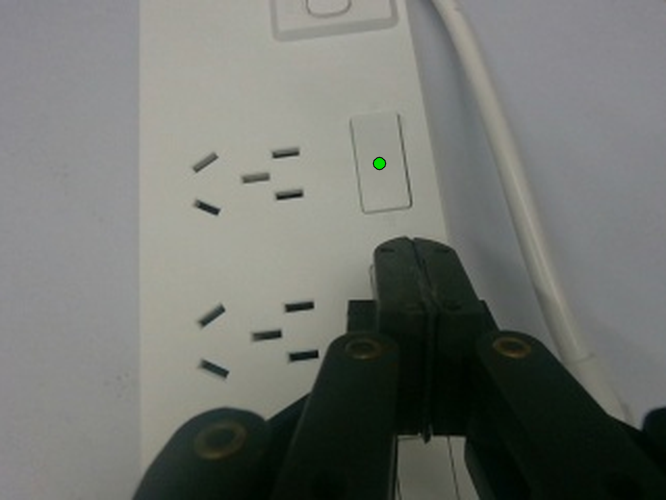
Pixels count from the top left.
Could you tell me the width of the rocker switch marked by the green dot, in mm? ~13 mm
